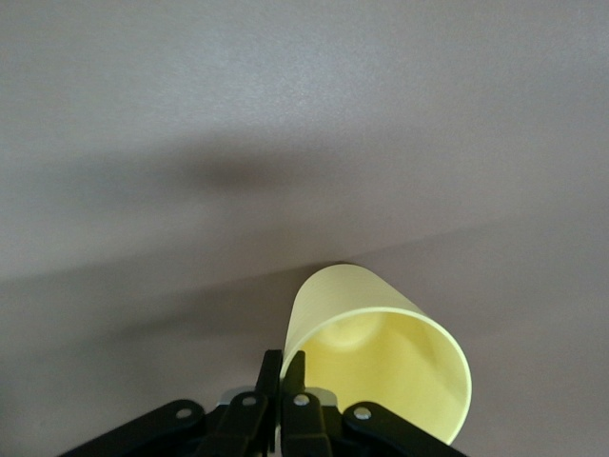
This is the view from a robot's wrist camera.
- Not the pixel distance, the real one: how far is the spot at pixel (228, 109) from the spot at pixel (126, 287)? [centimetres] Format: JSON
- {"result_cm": 11.2}
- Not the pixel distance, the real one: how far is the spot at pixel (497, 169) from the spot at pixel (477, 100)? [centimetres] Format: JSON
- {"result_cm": 4.3}
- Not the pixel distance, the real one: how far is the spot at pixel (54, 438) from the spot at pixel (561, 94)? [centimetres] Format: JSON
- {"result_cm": 36.3}
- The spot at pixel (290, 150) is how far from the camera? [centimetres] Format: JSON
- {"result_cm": 19.6}
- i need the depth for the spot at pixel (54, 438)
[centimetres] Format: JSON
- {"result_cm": 22.5}
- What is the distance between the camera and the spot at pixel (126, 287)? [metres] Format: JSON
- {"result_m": 0.204}
